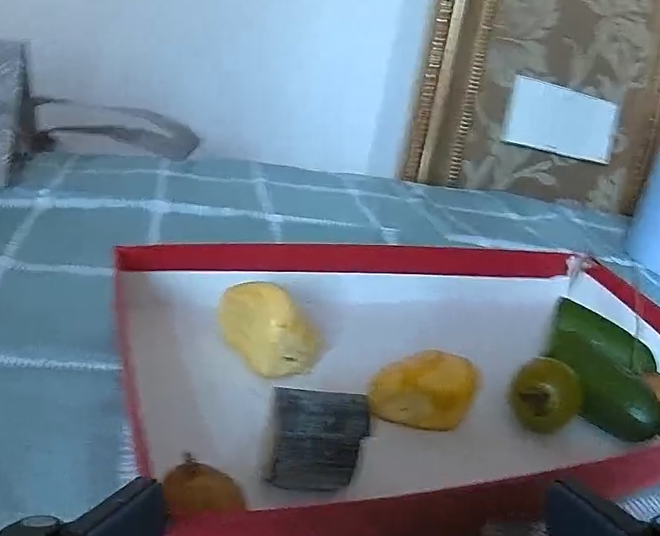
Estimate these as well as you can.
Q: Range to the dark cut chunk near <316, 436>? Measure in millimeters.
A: 199mm
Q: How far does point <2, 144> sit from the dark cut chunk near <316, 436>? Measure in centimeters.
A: 37.7cm
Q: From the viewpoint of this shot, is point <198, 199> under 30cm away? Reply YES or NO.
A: NO
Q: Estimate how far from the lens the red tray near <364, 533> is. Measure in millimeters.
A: 179mm
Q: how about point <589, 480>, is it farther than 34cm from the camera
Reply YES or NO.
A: NO
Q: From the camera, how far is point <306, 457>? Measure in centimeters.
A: 19.8cm
